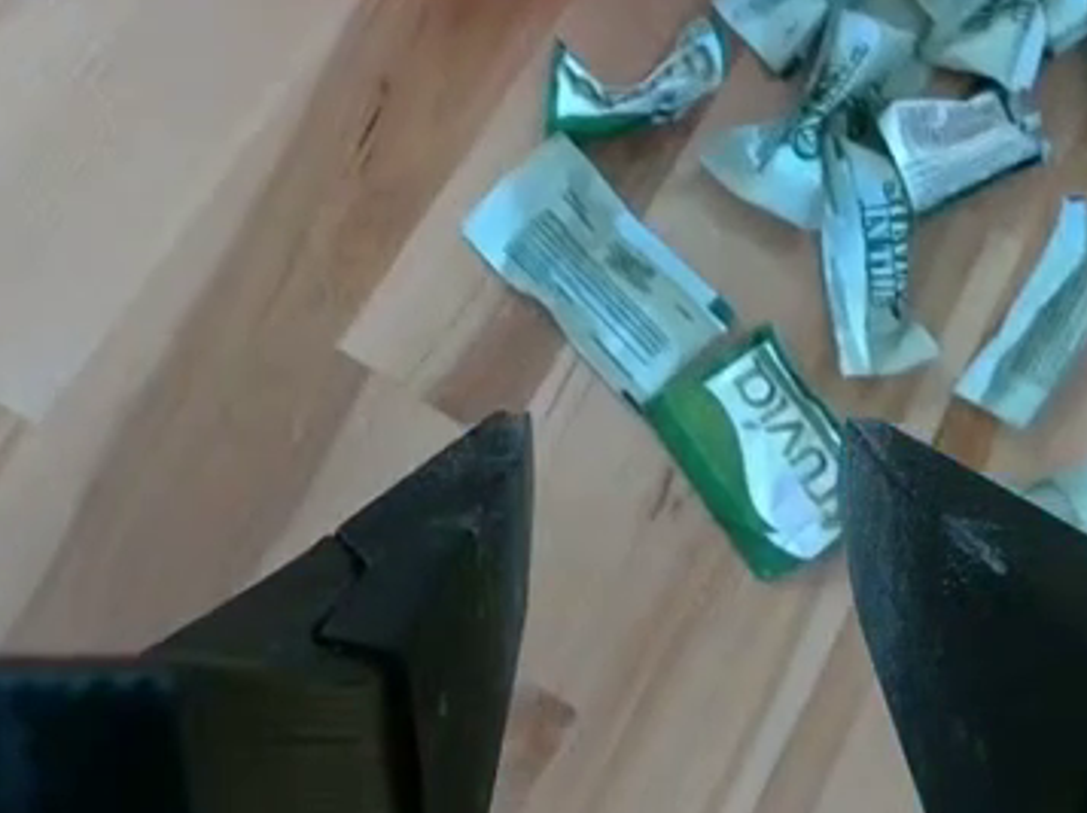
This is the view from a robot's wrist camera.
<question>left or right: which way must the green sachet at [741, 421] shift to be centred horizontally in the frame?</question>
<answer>left</answer>
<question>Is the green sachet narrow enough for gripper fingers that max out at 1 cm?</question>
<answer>no</answer>
